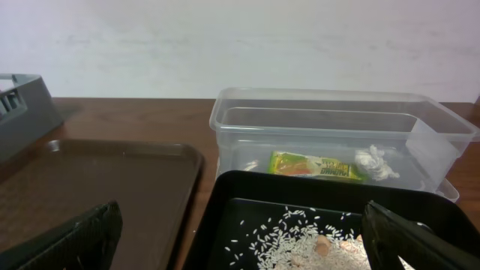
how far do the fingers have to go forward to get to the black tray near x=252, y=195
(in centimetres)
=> 18.7 cm
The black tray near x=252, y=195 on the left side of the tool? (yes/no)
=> No
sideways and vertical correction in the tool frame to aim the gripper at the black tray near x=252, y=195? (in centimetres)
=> 1.8 cm right, 13.6 cm down
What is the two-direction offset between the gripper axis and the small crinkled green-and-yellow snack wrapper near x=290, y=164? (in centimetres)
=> 6.9 cm right, 9.9 cm down
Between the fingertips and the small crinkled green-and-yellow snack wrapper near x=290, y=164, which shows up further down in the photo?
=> The fingertips
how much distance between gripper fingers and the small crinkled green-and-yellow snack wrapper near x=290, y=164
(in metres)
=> 0.238 m
